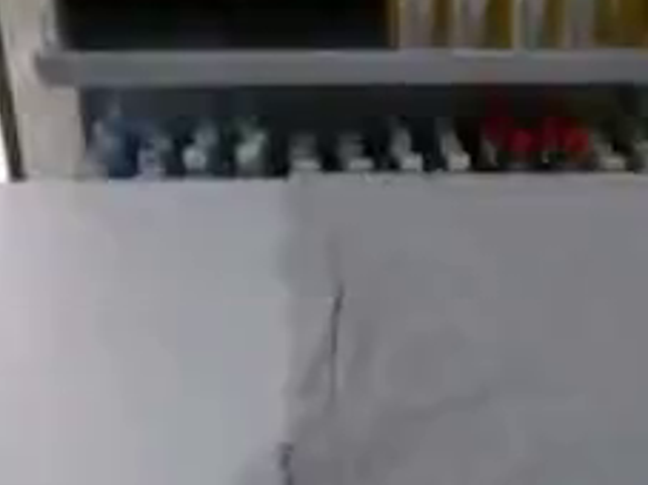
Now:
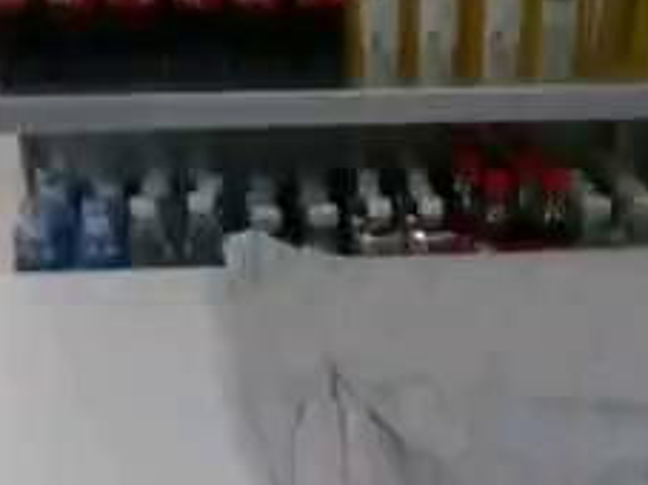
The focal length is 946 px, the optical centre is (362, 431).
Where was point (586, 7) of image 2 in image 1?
out of view
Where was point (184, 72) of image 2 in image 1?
[236, 32]
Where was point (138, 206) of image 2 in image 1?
[190, 156]
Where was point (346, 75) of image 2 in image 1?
[386, 38]
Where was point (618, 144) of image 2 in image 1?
[637, 108]
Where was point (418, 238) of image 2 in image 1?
hidden
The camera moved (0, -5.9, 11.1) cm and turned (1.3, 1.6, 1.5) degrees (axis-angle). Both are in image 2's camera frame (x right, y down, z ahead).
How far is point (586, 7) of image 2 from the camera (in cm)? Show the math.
Match in image 1: out of view, so can't triangulate
Estimated depth ≈ 112.4 cm
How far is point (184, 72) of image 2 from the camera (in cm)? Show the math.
Match in image 1: (236, 32)
Lens distortion: small
Without the rotation = (236, 32) rotated by (-1.3, -1.6, -1.5) degrees = (200, 59)
Shift in x = 200 - 184 = 16 px
Pixels from centre = 200 - 362 = -162 px
Depth = (focal length · move right - pixels from centre · move ahead) / shift = (946 · 0 - (-162) · 11.1) / 16 = (0 - (-1798.2)) / 16 = 1798.2 / 16 = 112.4 cm
